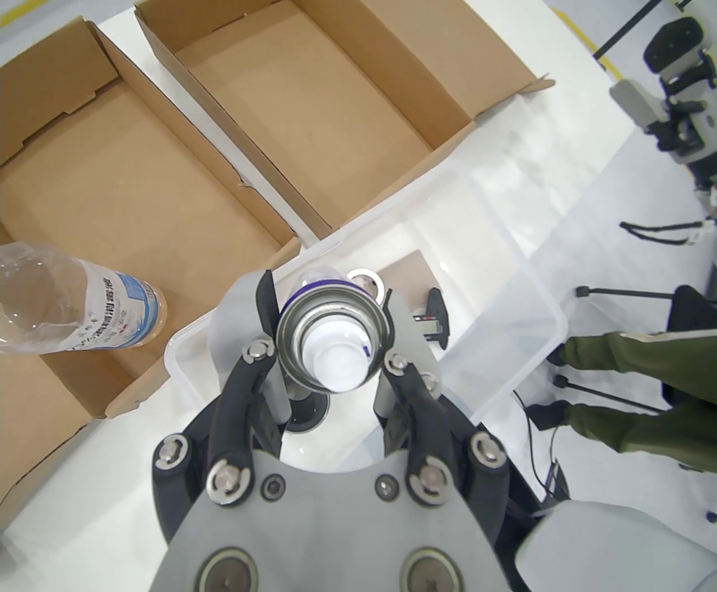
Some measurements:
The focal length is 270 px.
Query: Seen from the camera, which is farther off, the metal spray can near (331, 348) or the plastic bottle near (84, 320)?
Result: plastic bottle
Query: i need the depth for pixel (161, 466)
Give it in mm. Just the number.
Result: 67
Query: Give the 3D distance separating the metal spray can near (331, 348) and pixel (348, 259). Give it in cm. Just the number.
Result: 22.9
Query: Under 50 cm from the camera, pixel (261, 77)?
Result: Yes
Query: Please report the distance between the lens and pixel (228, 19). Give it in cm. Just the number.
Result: 31.1
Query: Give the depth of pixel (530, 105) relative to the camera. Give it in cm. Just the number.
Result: 40.0
